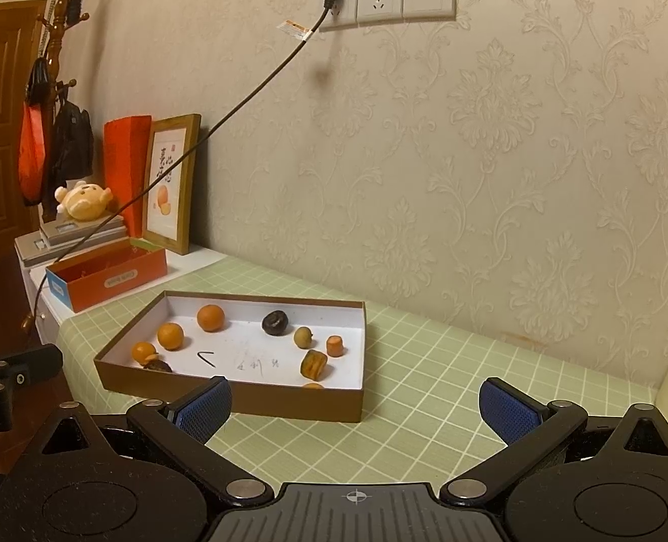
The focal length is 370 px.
How far back from the lens is the spot at pixel column 127, row 147? [mm] No need to be exact. Return JSON.
Answer: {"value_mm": 943}
Say whether the open red box seen at column 109, row 279 sits closer to the lens than the dark round fruit seen at column 274, row 322 does. Return JSON.
Answer: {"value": false}
What depth does the camera see the small tan fruit seen at column 302, row 337 at? [mm] No need to be exact. Return JSON.
Answer: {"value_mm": 505}
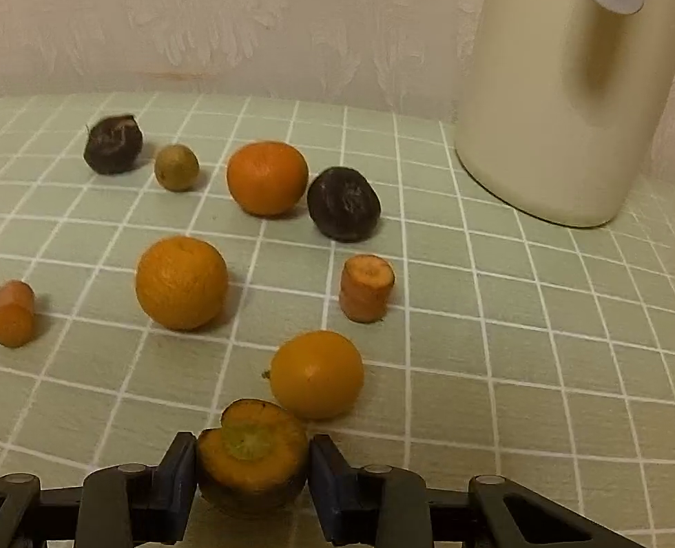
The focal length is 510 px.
How far back from the lens is the cream jug seen at column 578, row 34? [mm] No need to be exact. Return JSON.
Answer: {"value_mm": 232}
Say whether the spot at pixel column 626, row 48 sits closer to the lens than the green crown seen at column 253, row 454 does. Return JSON.
Answer: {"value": false}
What depth does the camera see the spot at pixel column 572, row 146 at? [mm] No need to be exact. Return JSON.
Answer: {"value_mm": 274}
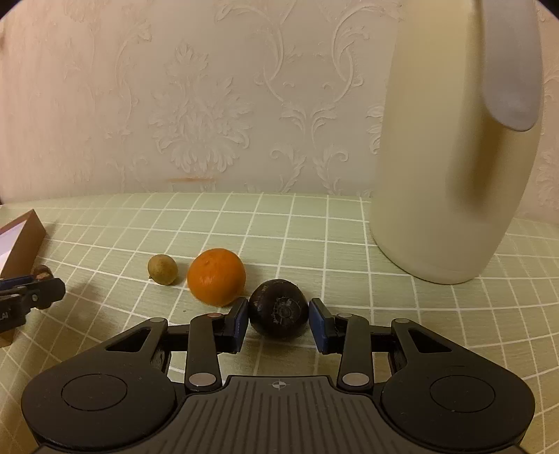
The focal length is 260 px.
How far back from the lens is the tall cream thermos jug seen at column 451, row 140? [mm] No need to be exact. Return JSON.
Answer: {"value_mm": 119}
Say whether the spot at pixel column 353, row 170 sits closer to the lens than the small brownish fruit seen at column 162, row 269 does. Return JSON.
Answer: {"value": false}
What depth does the camera see the spot at pixel column 168, row 36 at? [mm] No need to be exact. Return JSON.
Answer: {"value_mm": 208}
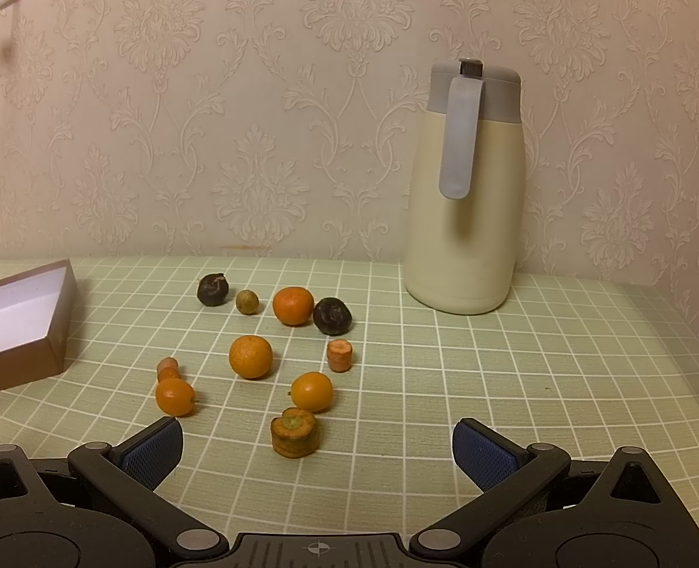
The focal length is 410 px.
How far back from the lens is the mandarin seen at column 251, row 356? [mm] No need to be exact. Return JSON.
Answer: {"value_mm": 346}
Say whether the spot at pixel column 167, row 497 sits closer to the lens than the spot at pixel column 385, row 449 does. Return JSON.
Answer: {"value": true}
What depth does the camera see the carrot chunk seen at column 296, row 432 at? [mm] No need to be exact. Return JSON.
Answer: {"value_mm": 282}
